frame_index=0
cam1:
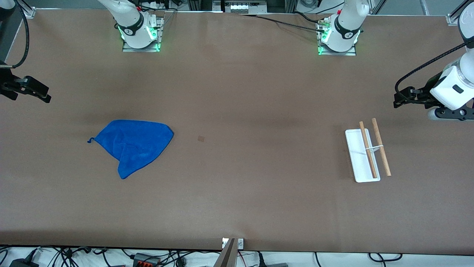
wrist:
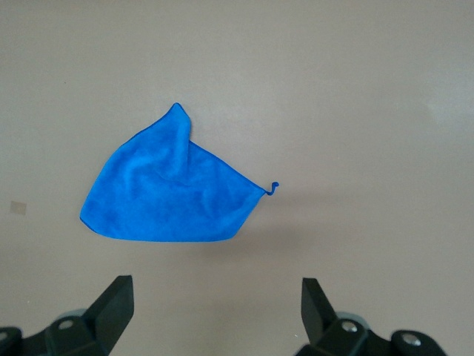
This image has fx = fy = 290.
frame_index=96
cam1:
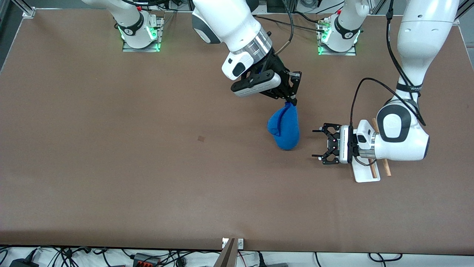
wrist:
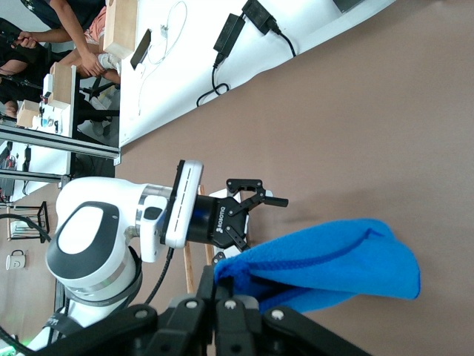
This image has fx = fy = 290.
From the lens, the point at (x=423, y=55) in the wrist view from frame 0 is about 0.56 meters away.
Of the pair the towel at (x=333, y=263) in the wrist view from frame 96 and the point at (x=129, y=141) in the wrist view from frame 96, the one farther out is the point at (x=129, y=141) in the wrist view from frame 96.
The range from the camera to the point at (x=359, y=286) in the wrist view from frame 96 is 0.18 meters.
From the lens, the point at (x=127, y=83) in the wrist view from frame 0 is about 0.55 meters away.
